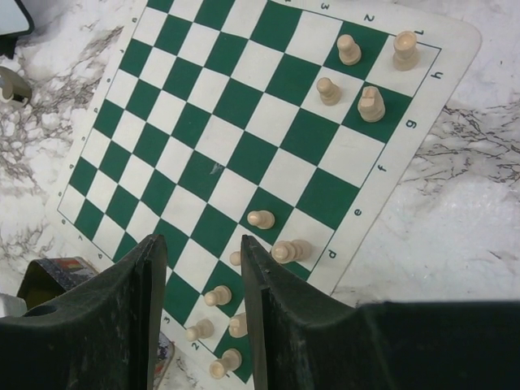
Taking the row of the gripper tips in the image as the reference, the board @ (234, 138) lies above it.
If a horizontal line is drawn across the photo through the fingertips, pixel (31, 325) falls below it.
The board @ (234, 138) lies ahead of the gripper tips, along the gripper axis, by 6 inches.
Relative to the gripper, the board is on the right.
